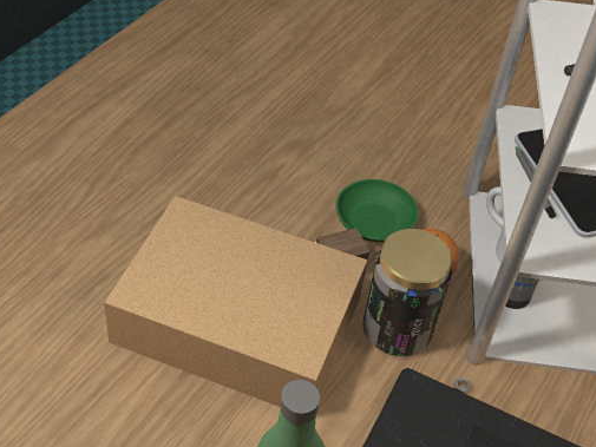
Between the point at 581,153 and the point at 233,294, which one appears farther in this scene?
the point at 233,294

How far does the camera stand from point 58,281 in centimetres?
107.6

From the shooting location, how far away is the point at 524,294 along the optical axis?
1074 mm

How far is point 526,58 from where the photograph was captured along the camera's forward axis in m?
1.429

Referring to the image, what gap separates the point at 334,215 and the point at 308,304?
8.48 inches

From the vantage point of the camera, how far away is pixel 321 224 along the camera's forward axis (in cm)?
116.8

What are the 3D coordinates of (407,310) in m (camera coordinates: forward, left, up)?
(0.977, -0.114, -0.090)

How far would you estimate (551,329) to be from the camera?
1079 mm

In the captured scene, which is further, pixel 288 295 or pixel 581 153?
pixel 288 295

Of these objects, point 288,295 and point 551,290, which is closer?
point 288,295

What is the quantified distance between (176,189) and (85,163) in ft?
0.416

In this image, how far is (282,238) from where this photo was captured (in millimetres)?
1049

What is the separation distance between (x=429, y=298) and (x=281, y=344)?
0.518ft

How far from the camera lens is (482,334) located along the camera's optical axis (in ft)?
3.296

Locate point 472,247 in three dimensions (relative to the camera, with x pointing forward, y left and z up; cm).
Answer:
(115.4, -21.3, -2.9)

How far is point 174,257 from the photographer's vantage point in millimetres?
1019

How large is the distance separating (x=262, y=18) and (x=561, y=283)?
62.4 centimetres
